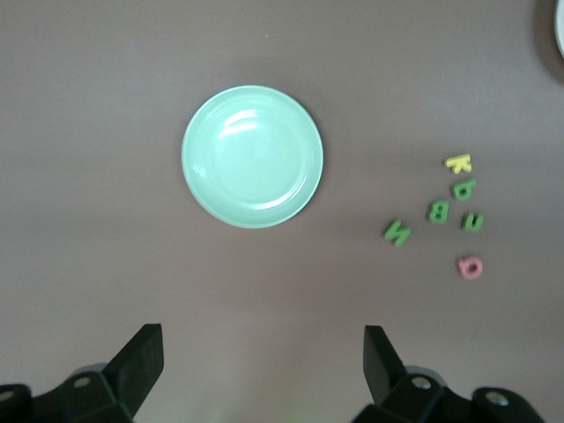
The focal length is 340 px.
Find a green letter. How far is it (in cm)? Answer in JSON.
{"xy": [437, 215], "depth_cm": 51.5}
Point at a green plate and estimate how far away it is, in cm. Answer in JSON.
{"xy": [253, 150], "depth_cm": 50.0}
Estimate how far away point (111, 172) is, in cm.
52.1
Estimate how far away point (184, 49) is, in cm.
47.2
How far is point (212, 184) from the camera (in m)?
0.512
